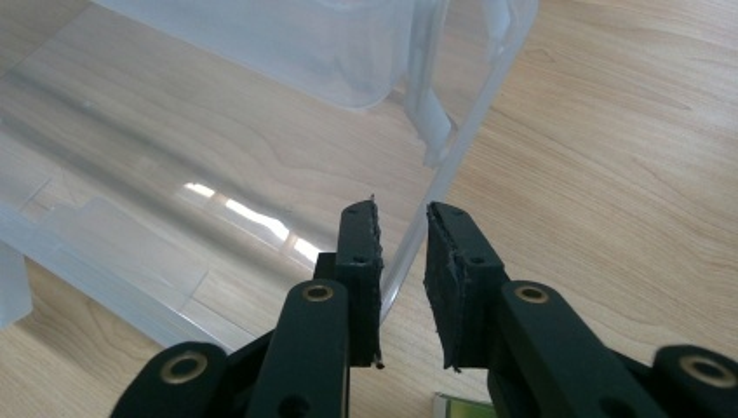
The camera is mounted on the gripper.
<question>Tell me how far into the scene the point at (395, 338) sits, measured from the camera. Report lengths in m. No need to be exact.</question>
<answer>0.19</answer>
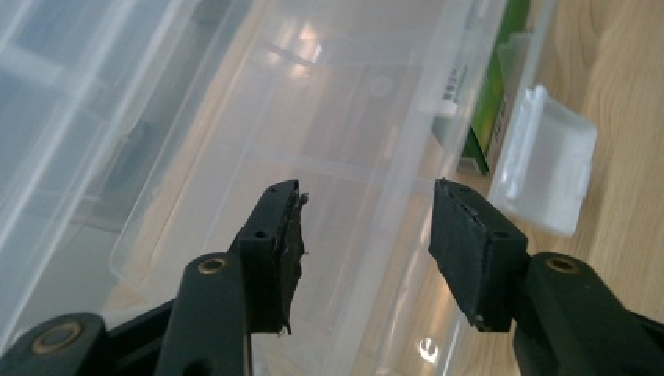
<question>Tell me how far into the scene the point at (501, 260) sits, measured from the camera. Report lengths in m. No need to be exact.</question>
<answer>0.07</answer>
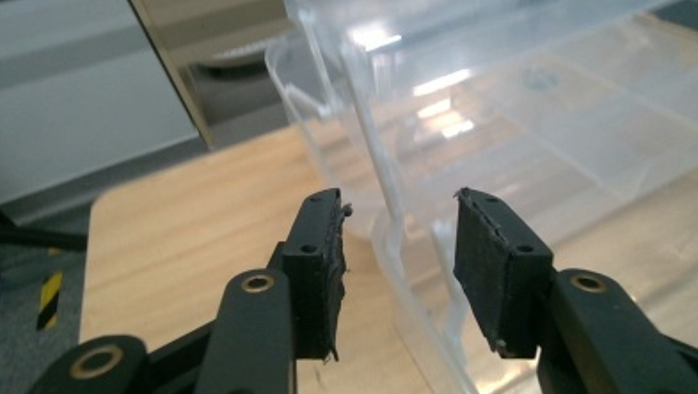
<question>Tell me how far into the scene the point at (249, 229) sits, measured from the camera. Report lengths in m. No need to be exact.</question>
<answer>0.38</answer>
